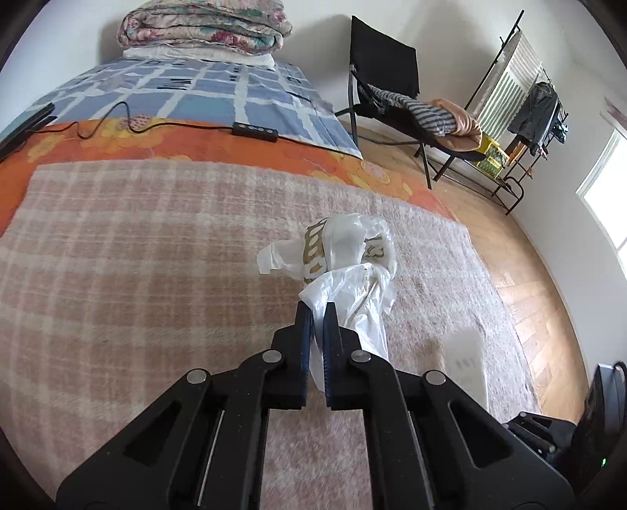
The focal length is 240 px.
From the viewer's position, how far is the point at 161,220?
6.38 inches

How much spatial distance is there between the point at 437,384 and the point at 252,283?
0.14m

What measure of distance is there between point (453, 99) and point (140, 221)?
85.29 inches

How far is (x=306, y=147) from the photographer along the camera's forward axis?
0.35m

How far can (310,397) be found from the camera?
0.13 metres

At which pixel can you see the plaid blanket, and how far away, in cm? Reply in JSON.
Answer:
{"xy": [137, 255], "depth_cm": 13.7}

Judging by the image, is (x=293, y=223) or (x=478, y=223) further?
(x=478, y=223)

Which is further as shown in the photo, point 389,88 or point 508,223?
point 508,223

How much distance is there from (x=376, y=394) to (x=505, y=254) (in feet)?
6.05

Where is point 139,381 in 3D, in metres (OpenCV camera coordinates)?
(-0.098, 0.075, 0.093)

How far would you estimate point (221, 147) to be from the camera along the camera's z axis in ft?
0.88

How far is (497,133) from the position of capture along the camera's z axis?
4.487 ft

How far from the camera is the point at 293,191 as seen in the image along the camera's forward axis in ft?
0.79

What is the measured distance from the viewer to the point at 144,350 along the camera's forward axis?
0.11 meters

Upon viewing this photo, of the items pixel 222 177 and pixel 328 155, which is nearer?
pixel 222 177

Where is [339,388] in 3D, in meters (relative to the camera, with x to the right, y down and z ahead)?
(0.008, 0.044, 0.067)

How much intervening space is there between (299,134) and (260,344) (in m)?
0.39

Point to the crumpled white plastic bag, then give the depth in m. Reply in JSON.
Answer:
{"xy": [352, 270], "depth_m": 0.139}

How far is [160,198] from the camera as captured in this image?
0.565 ft
